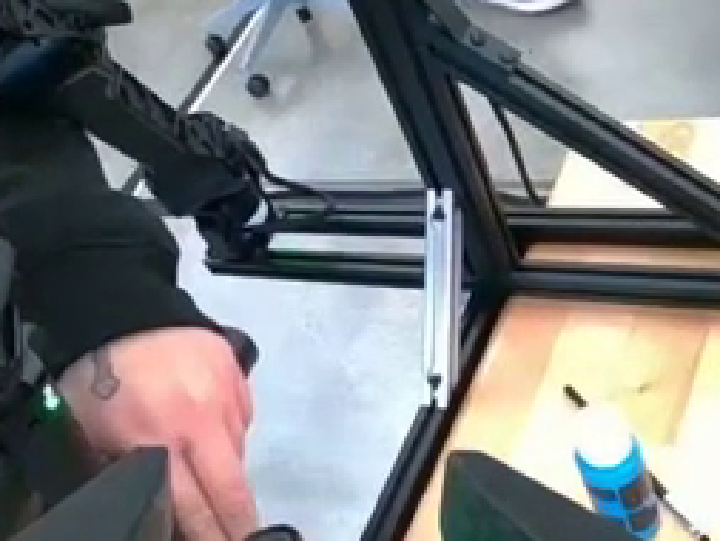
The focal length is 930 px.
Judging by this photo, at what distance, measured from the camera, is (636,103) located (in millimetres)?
2084

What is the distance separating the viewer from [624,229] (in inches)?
27.46

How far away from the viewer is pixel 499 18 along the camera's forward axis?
99.15 inches

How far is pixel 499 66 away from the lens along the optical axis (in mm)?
571

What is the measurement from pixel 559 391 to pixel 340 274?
22.6cm

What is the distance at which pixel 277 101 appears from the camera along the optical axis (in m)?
2.747

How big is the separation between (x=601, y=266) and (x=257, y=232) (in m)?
0.303

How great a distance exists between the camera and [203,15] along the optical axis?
124.98 inches

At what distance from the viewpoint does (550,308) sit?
698mm

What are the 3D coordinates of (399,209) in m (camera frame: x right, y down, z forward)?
(0.030, -0.051, 0.809)

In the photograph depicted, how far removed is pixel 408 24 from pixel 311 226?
301 mm

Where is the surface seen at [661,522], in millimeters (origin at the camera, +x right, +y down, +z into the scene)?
(171, 146, 553)

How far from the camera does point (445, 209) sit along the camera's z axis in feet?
2.169

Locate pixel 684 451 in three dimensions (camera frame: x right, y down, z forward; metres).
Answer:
(0.192, 0.110, 0.581)

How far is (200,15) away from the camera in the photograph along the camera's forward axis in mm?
3185
